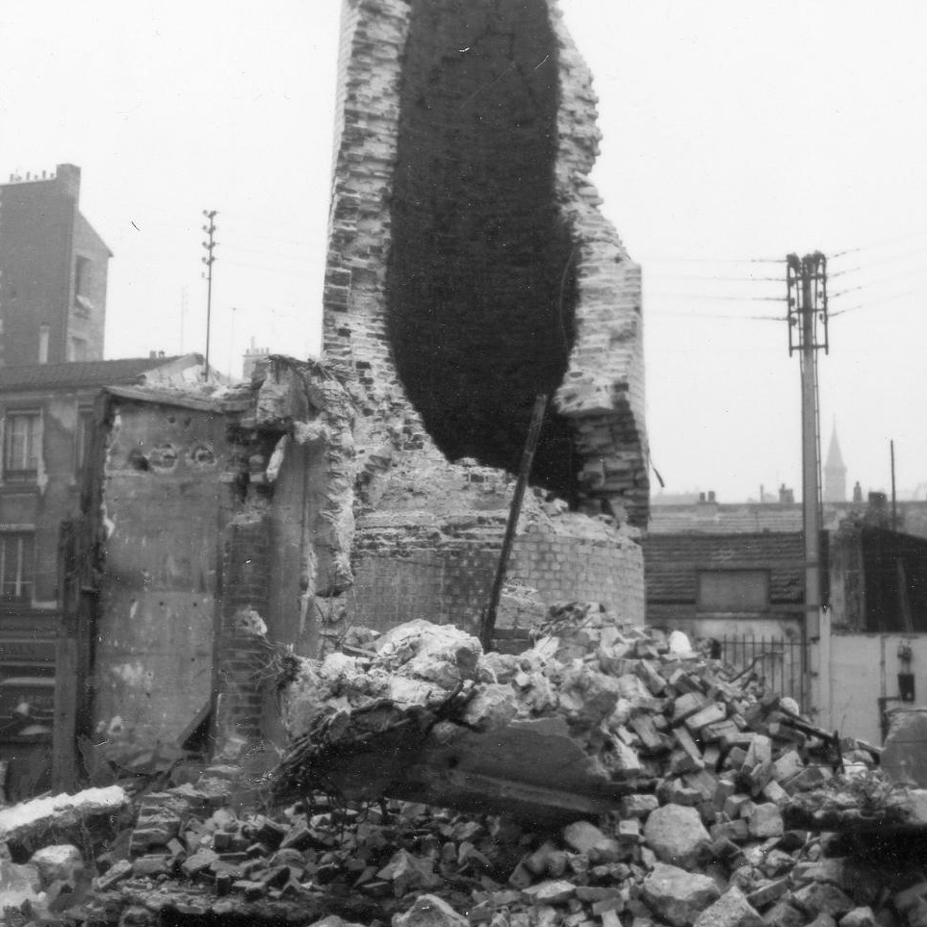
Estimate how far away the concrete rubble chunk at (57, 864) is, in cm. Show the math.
Opposite edges: (29, 863), (84, 863)
Physical size ≈ 32.5 cm
Apparent size = 84 - 29 = 55 px
Focal length ≈ 1510 px
Distance = focal length × physical size / apparent size = 1510 × 32.5 / 55 = 892.3 cm
